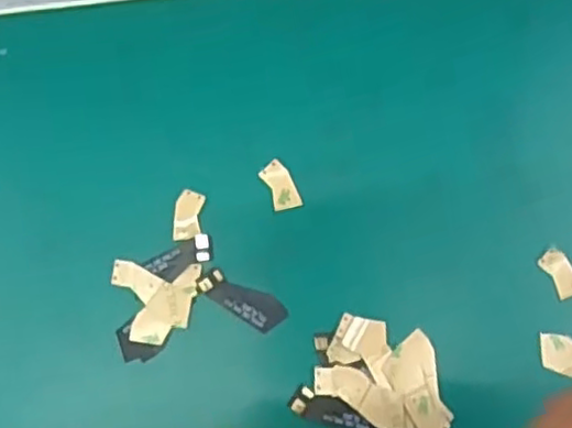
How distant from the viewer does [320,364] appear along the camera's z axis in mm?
288

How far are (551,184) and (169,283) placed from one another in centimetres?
16.3

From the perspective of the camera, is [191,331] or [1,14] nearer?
[191,331]

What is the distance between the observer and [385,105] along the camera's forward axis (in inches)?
12.44

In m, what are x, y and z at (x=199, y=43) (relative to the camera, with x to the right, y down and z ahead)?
(-0.037, -0.074, 0.315)

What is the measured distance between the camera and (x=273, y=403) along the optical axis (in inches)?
11.30

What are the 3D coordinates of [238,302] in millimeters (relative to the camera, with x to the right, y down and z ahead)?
(-19, 35, 295)

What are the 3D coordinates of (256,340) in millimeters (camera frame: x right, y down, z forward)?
(-12, 50, 292)

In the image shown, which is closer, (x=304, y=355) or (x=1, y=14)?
(x=304, y=355)

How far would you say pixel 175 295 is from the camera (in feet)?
0.962

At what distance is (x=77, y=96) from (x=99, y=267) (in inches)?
2.90

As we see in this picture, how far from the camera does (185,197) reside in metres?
0.301

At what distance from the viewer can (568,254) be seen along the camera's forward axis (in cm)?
29.8

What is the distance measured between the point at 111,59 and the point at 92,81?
0.042 ft

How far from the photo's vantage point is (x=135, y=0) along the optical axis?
0.321m

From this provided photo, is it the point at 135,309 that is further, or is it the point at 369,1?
the point at 369,1

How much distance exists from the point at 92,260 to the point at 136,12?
0.110 m

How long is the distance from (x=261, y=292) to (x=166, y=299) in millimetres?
38

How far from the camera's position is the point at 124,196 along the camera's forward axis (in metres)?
0.301

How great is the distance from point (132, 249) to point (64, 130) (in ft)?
0.192

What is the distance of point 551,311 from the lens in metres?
0.294
